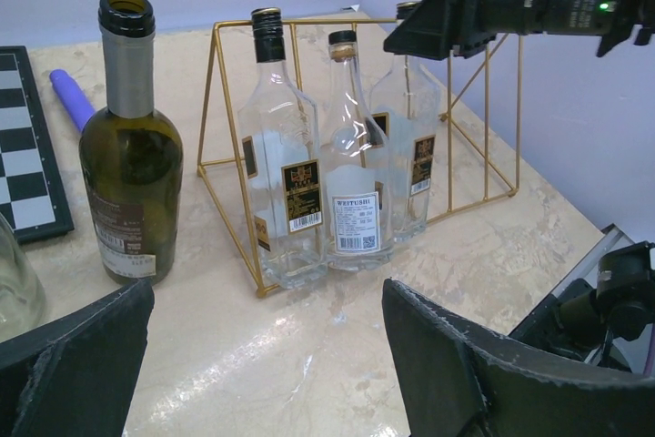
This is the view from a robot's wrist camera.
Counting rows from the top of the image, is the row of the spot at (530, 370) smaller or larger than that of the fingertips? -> Larger.
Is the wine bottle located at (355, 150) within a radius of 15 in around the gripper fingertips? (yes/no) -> Yes.
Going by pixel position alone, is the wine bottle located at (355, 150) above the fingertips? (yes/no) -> Yes.
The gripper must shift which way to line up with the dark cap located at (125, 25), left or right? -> Left.
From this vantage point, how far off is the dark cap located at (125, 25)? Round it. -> 8 in.
